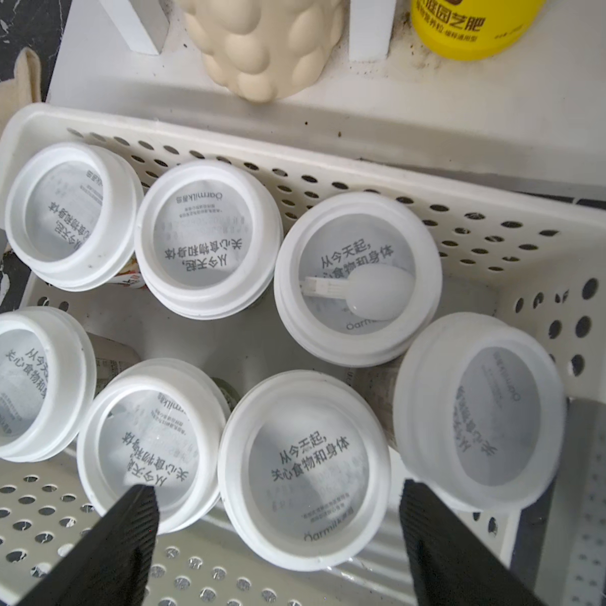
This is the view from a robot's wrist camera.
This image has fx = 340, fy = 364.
[request] Shifting my gaze from the yellow bottle seen at (467, 30) to the yogurt jar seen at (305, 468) in this shot, do my eyes move left or right?
[reply] left
[request] From the viewpoint of someone facing the lens, which side is the yogurt jar on when compared to the yellow bottle seen at (467, 30), left or right?
[reply] right
[request] Viewing this photo on a small screen that starts at the top and scrolls down, which of the yogurt jar or the yellow bottle seen at (467, 30) comes into view last?
[reply] the yogurt jar
